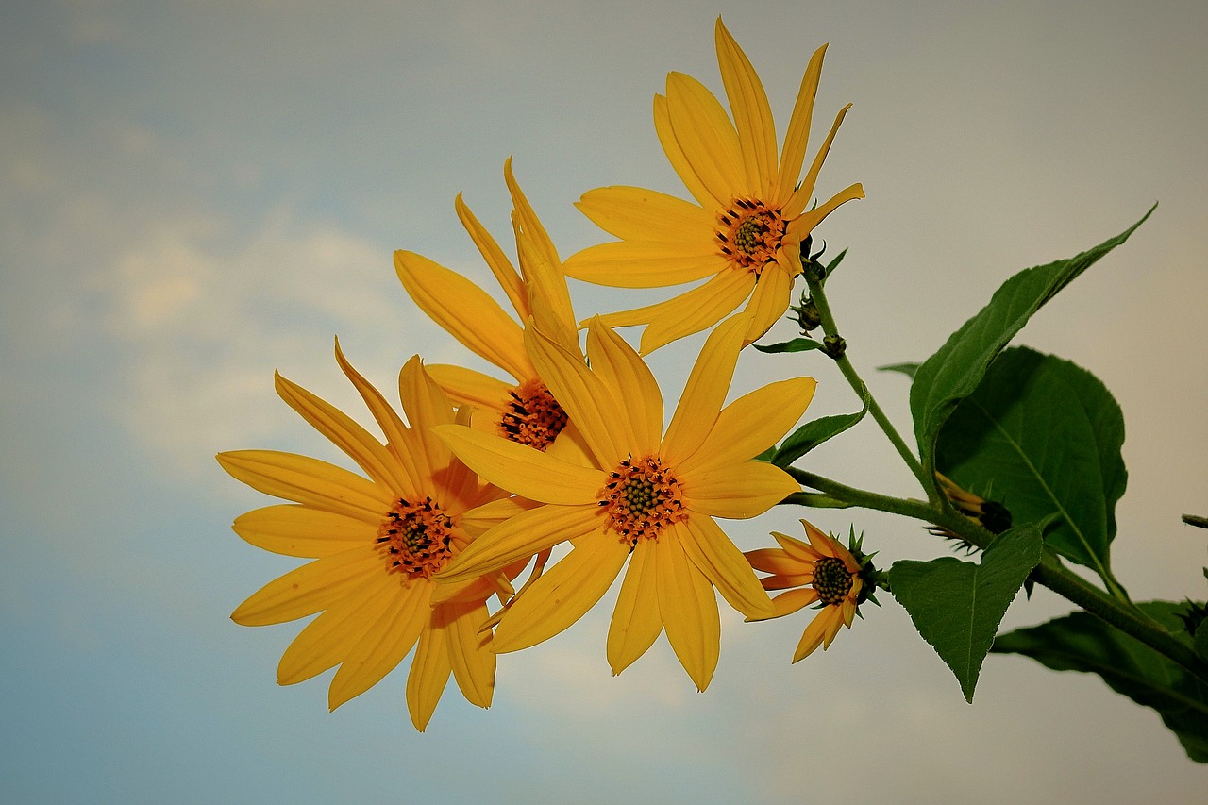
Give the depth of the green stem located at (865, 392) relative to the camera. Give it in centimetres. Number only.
26.0

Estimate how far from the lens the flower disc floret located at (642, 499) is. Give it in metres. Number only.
0.246

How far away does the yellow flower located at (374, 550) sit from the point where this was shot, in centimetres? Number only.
27.6

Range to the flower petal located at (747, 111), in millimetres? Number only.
278

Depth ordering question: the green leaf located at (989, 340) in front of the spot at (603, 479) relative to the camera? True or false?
false

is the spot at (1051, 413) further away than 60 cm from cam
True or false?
false

